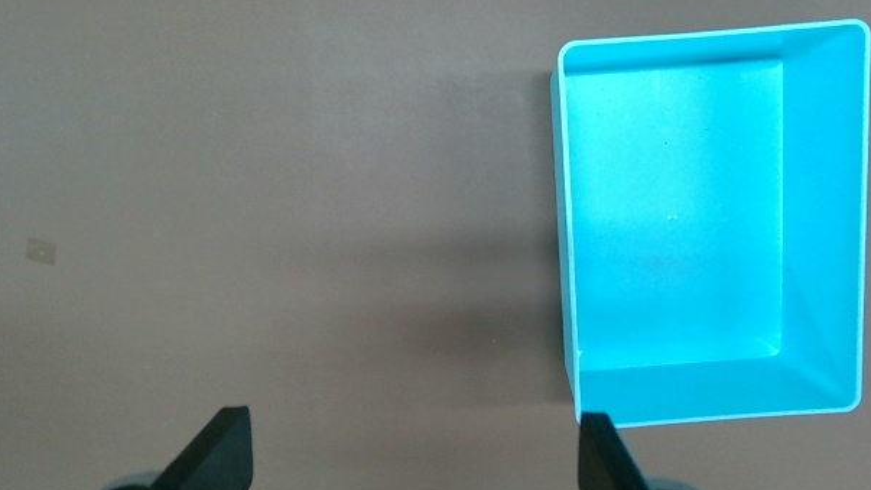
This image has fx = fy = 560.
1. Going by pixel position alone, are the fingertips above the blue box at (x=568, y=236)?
no
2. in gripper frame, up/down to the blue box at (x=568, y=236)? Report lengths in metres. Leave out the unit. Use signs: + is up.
+0.013
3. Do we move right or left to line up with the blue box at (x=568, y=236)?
right
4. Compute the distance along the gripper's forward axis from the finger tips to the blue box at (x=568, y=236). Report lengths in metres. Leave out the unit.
0.302
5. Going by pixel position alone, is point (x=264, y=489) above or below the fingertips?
below
